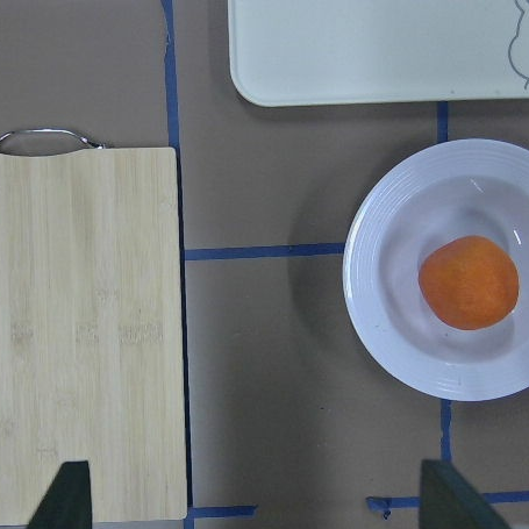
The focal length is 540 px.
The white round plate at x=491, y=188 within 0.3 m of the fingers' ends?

no

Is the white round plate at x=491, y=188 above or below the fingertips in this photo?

above

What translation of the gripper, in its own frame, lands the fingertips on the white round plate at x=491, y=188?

9.1 in to the right, 4.1 in up and 12.4 in forward

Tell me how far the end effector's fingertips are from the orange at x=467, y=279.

~12.9 in

